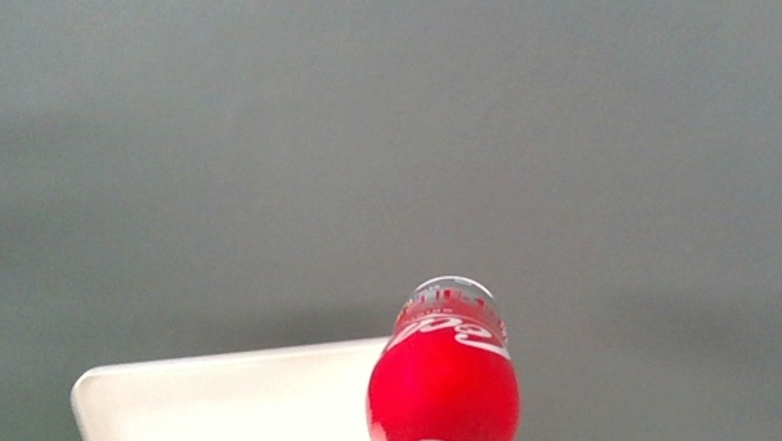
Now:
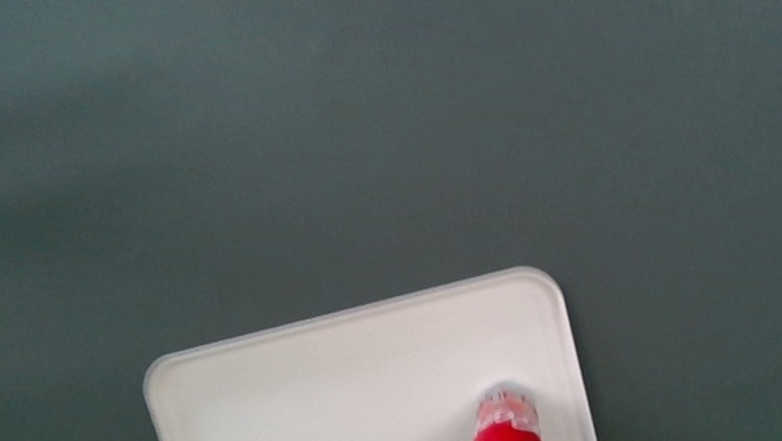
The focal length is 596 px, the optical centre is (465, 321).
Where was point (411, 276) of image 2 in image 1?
[310, 331]
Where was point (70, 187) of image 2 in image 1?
[2, 210]
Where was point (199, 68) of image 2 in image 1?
[122, 121]
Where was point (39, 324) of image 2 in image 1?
out of view
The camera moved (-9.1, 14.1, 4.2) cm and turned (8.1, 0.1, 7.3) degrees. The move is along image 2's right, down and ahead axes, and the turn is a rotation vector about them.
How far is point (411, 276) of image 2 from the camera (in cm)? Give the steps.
In image 1: (310, 331)
Lens distortion: small
With the camera's turn undone = (310, 331) rotated by (-8.1, -0.1, -7.3) degrees = (315, 436)
Shift in y = 436 - 276 = 160 px
Pixels from centre = 436 - 321 = 115 px
Depth = (focal length * move down - pixels from centre * move ahead) / shift = (596 * 14.1 - 115 * 4.2) / 160 = (8403.6 - 483) / 160 = 7920.6 / 160 = 49.5 cm
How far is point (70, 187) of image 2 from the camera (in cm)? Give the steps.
In image 1: (2, 210)
Lens distortion: small
With the camera's turn undone = (2, 210) rotated by (-8.1, -0.1, -7.3) degrees = (0, 354)
Shift in y = 354 - 187 = 167 px
Pixels from centre = 354 - 321 = 33 px
Depth = (focal length * move down - pixels from centre * move ahead) / shift = (596 * 14.1 - 33 * 4.2) / 167 = (8403.6 - 138.6) / 167 = 8265 / 167 = 49.5 cm
